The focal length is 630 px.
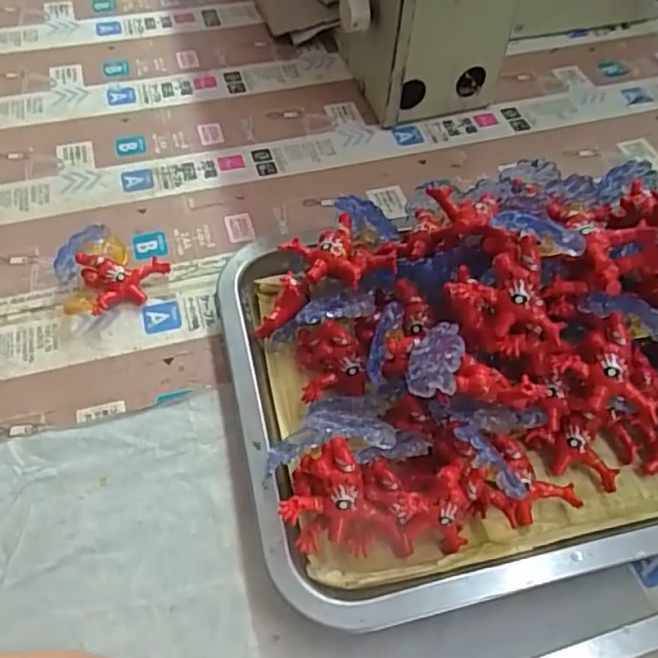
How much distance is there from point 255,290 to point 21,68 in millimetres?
303

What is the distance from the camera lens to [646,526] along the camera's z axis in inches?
10.63

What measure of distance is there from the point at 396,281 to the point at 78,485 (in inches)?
7.06

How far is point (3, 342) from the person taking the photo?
13.35 inches

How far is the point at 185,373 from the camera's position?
331mm

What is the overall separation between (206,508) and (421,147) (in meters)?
0.293

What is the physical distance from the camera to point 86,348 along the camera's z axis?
338mm

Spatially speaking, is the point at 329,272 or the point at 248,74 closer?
the point at 329,272

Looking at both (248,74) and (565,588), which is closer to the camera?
(565,588)

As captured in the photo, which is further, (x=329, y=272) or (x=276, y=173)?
(x=276, y=173)

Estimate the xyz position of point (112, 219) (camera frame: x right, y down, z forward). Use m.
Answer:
(-0.134, -0.067, 0.390)

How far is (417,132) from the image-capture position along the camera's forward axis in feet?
1.492

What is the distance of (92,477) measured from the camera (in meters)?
0.295

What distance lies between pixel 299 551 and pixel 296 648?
38mm

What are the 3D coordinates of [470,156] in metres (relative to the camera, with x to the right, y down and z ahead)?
(0.099, -0.121, 0.443)

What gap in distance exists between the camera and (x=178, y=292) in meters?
0.361

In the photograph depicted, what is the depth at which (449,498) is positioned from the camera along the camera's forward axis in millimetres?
254

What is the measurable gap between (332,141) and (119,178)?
0.149 m

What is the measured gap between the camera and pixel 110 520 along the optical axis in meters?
0.283

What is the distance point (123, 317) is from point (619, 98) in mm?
408

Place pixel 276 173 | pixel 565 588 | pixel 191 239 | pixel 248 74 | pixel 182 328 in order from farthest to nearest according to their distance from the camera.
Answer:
1. pixel 248 74
2. pixel 276 173
3. pixel 191 239
4. pixel 182 328
5. pixel 565 588

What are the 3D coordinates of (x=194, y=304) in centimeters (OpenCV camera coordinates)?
(-7.6, -1.4, 35.8)

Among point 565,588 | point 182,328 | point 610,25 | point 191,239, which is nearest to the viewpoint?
point 565,588
